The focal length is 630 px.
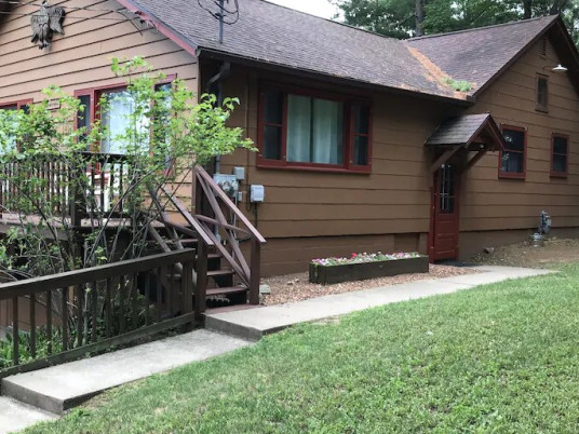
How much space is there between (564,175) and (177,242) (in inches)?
473

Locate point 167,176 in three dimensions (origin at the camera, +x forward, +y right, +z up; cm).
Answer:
(675, -131, 44)

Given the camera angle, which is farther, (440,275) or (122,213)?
(440,275)

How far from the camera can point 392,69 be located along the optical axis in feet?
39.5

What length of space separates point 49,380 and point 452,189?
952cm

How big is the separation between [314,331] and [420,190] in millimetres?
6642

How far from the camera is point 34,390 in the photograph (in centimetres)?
482

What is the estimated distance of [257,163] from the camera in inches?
360

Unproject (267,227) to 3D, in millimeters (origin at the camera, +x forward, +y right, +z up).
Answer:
(9346, -330, -151)

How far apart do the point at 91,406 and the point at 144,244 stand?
98.0 inches

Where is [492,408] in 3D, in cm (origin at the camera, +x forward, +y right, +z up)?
(366, 115, -109)

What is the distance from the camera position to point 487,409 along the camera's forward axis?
3650mm

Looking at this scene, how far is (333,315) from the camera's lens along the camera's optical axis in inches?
265

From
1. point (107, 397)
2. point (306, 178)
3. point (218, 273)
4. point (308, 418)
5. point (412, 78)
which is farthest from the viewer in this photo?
point (412, 78)

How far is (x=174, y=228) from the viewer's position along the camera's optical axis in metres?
7.63

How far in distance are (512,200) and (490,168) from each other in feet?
4.03

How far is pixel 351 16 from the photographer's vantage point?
30.3 metres

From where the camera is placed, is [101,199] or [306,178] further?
[306,178]

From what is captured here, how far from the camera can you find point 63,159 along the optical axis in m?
6.41

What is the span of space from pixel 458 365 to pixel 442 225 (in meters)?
8.44

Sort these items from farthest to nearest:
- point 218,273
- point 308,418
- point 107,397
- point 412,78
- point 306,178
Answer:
point 412,78 → point 306,178 → point 218,273 → point 107,397 → point 308,418

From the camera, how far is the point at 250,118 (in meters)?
9.03

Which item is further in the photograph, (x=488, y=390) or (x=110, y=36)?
(x=110, y=36)
